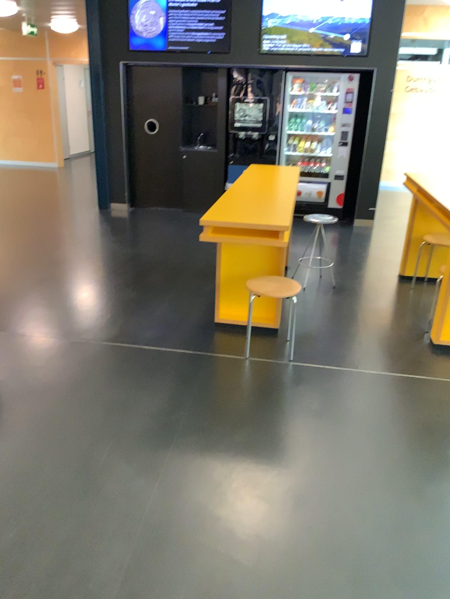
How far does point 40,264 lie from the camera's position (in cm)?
465

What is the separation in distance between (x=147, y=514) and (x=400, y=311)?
268 cm

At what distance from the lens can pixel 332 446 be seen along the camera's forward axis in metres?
2.39

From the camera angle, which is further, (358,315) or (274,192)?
(358,315)

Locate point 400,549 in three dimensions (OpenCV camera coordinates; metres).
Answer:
(0.66, 0.95, 1.85)

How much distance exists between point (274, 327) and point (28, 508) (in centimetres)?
204

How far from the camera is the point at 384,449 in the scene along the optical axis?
2375mm

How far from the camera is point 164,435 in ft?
7.97

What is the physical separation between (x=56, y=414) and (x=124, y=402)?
35cm

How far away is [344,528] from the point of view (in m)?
1.94

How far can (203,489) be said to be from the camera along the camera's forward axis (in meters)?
2.11

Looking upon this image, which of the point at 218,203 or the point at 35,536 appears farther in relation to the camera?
the point at 218,203

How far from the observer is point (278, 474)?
220 cm

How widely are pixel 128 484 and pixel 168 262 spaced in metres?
2.94

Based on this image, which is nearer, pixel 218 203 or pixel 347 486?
pixel 347 486

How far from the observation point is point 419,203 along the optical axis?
14.7 ft

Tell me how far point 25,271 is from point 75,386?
81.0 inches

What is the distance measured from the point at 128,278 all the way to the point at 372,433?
2.60 metres

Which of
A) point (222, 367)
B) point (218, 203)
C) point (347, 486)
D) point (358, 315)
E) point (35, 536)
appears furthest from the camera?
point (358, 315)

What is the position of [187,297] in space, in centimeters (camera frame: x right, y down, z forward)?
(-30, 3, 407)

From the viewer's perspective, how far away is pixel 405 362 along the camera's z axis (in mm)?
3162

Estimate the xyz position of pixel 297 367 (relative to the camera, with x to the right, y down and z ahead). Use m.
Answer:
(0.45, 0.46, 3.09)

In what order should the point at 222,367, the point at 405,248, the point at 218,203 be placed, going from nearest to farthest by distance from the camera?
1. the point at 222,367
2. the point at 218,203
3. the point at 405,248
